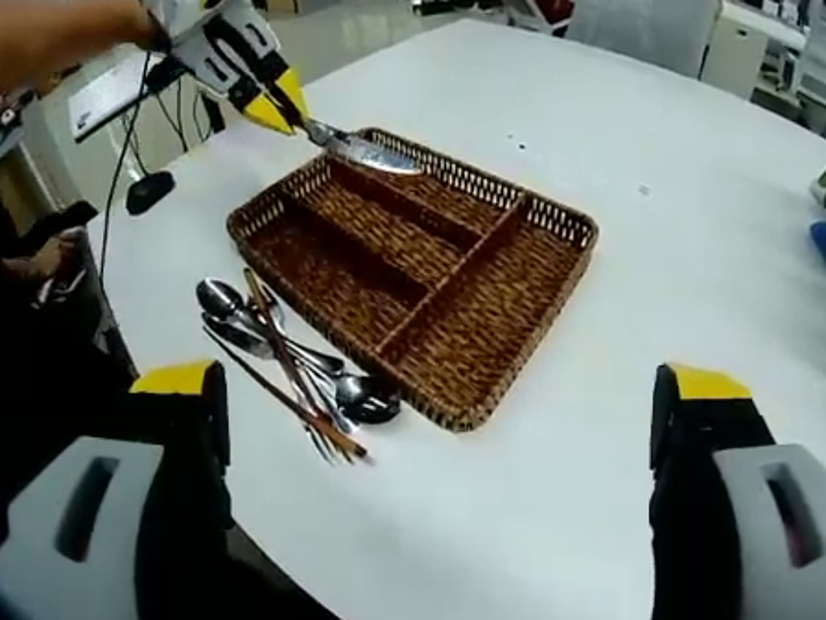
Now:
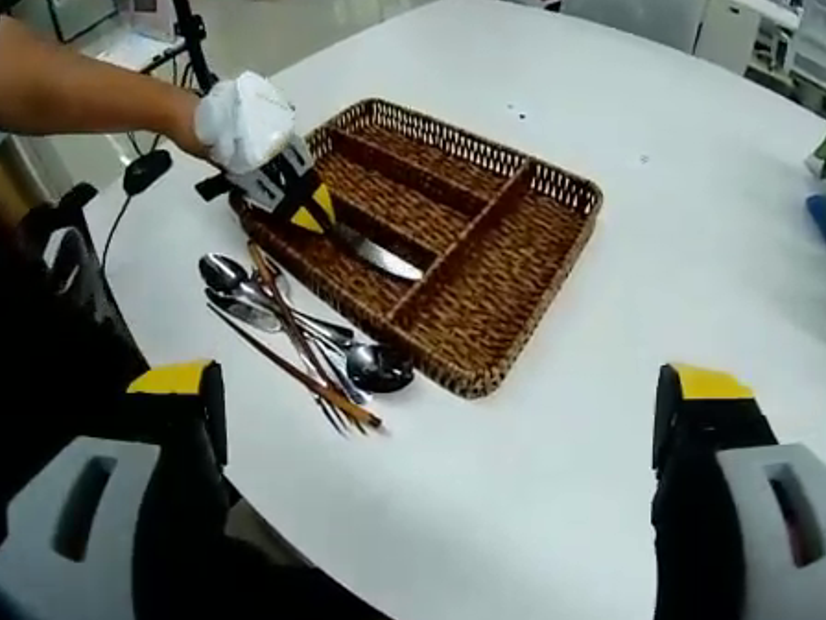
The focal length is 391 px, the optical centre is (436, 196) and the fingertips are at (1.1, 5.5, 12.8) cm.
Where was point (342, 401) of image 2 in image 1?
[330, 430]
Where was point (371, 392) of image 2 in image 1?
[359, 422]
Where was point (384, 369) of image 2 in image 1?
[370, 402]
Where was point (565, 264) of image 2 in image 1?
[557, 301]
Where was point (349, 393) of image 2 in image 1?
[337, 423]
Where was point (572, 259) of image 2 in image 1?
[565, 295]
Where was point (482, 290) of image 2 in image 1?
[473, 325]
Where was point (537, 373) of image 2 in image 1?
[527, 408]
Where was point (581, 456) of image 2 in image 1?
[568, 490]
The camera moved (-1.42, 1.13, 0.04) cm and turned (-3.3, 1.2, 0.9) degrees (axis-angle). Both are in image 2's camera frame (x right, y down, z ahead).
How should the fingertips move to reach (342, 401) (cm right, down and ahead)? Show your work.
In image 1: (330, 430)
Lens distortion: too large to triangulate
Depth by eye ≈ 27.8 cm
Right of the camera ≈ -7.6 cm
Down from the camera ≈ 16.6 cm
Offset = (right, down, depth) - fingertips = (-7.6, 16.6, 27.8) - (1.1, 5.5, 12.8) = (-8.7, 11.1, 15.0) cm
Between the fingers? no
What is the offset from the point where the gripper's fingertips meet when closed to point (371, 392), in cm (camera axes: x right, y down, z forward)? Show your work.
In image 1: (359, 422)
Lens distortion: too large to triangulate
Depth by eye ≈ 28.7 cm
Right of the camera ≈ -5.3 cm
Down from the camera ≈ 16.0 cm
Offset = (right, down, depth) - fingertips = (-5.3, 16.0, 28.7) - (1.1, 5.5, 12.8) = (-6.4, 10.5, 15.9) cm
Between the fingers? no
